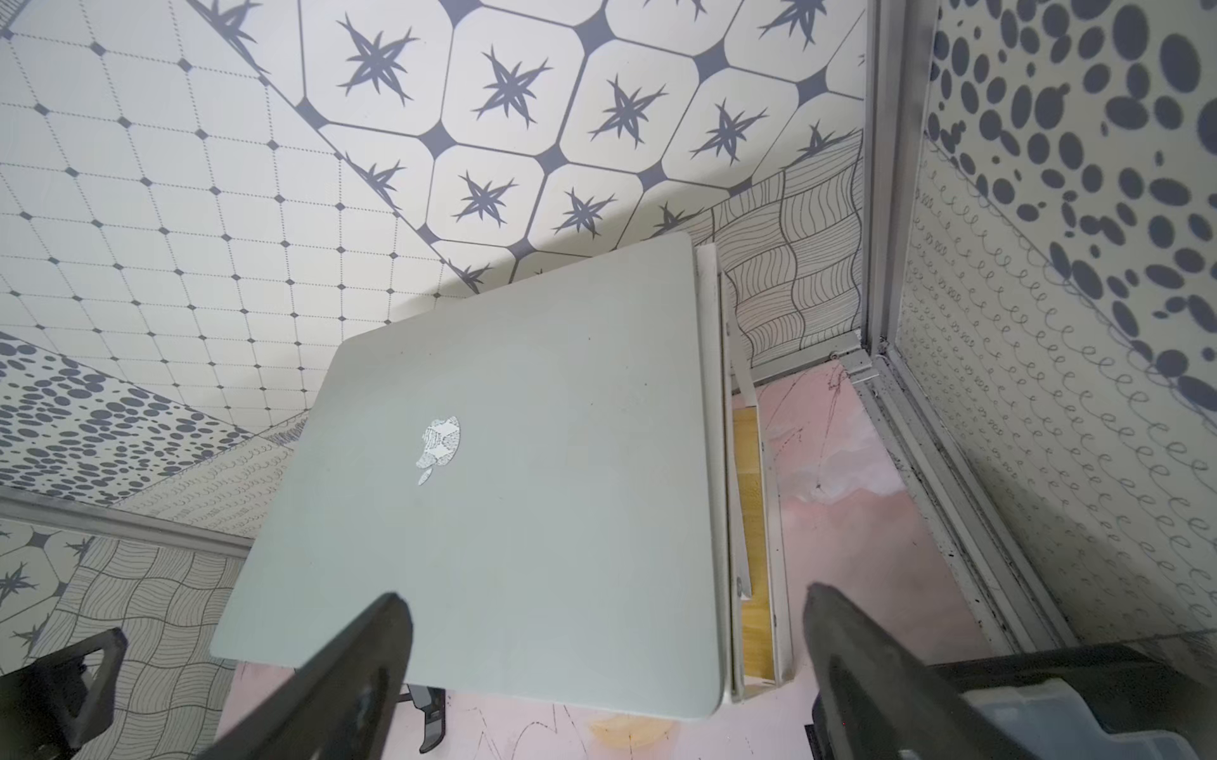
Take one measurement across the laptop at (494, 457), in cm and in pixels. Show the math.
Physical span ≈ 20.9 cm
Edge pixels: (464, 690), (517, 282)
Span in pixels = √((517 - 464)² + (690 - 282)²) = 411 px
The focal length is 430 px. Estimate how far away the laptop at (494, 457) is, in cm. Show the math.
Distance from the camera = focal length × physical span / span in pixels = 430 × 20.9 / 411 = 21.9 cm
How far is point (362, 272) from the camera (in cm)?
41.2
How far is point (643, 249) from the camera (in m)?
0.251
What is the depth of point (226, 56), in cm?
27.5
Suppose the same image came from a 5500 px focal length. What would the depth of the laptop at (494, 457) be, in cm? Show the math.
Distance from the camera = focal length × physical span / span in pixels = 5500 × 20.9 / 411 = 279.7 cm
